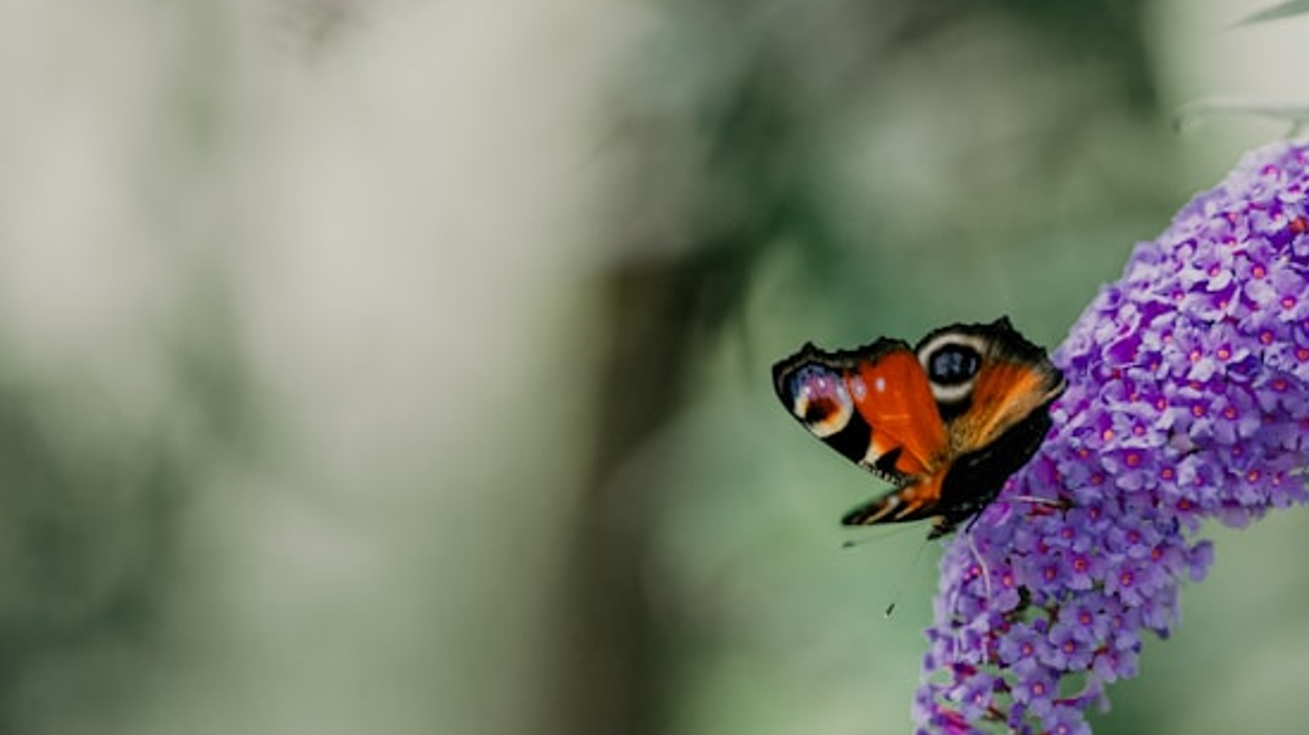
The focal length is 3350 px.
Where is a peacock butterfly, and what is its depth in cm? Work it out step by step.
Location: (928, 416)
Endpoints: (785, 406), (1047, 416)
Size in the image = sqrt((1047 - 785)^2 + (416 - 406)^2) = 262 px
Actual size: about 4.1 cm
Distance from the camera = focal length * actual size / size in the image = 3350 * 4.1 / 262 = 52.4 cm
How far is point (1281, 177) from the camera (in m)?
0.514
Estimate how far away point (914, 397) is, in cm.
52.2
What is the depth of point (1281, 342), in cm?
50.3
